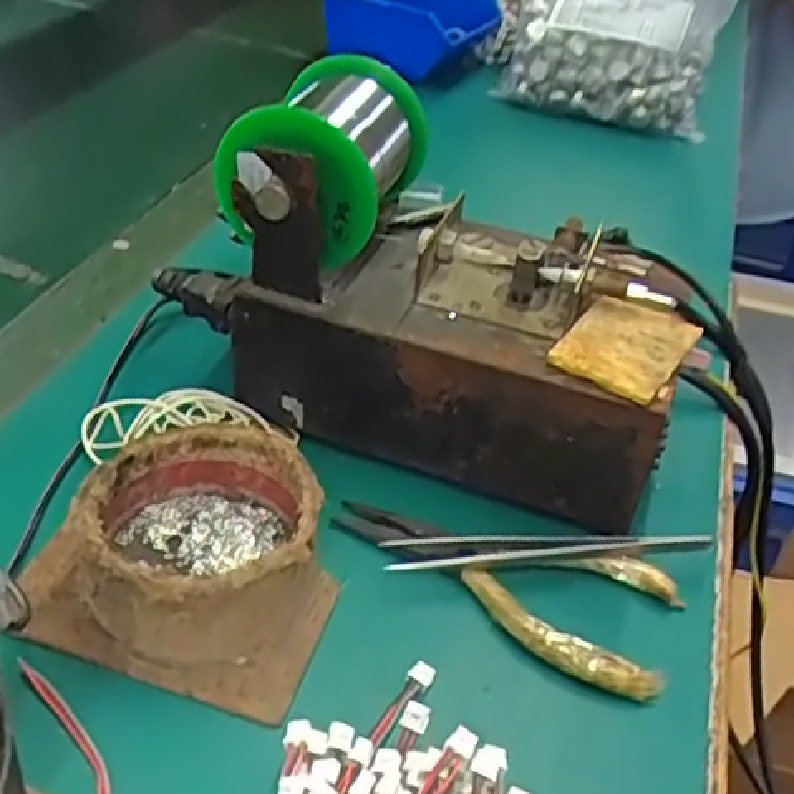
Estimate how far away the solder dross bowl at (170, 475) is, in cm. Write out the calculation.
Edges: (77, 536), (319, 482)
Real size across the line of sight ≈ 9.0 cm
Size in the image = sqrt((319 - 77)^2 + (536 - 482)^2) = 248 px
Focal length ≈ 930 px
Depth = focal length * real size / size in the image = 930 * 9.0 / 248 = 33.8 cm
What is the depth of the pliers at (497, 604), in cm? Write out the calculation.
Edges: (341, 505), (661, 690)
Real size across the line of sight ≈ 14.2 cm
Size in the image = sqrt((661 - 341)^2 + (690 - 505)^2) = 370 px
Depth = focal length * real size / size in the image = 930 * 14.2 / 370 = 35.7 cm
